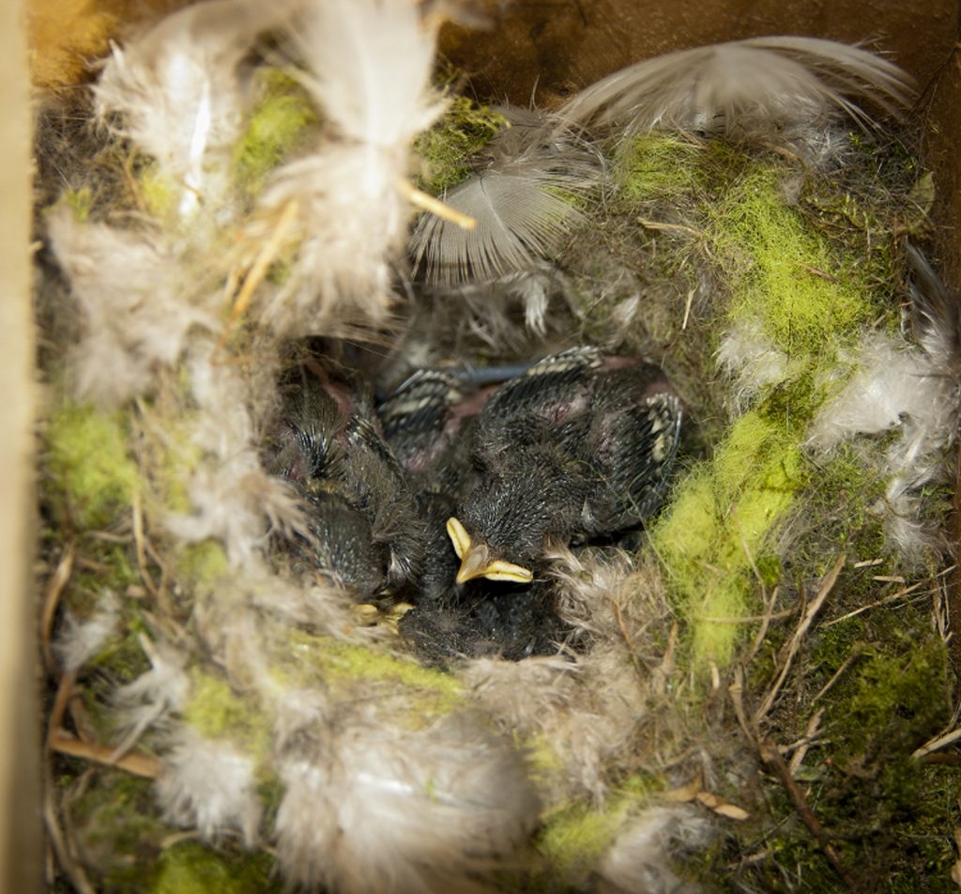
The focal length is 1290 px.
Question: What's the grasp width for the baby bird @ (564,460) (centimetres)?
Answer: 3.4 cm.

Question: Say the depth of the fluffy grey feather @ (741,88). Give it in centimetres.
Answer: 19.9 cm.

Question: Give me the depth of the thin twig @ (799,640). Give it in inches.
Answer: 7.7 in.

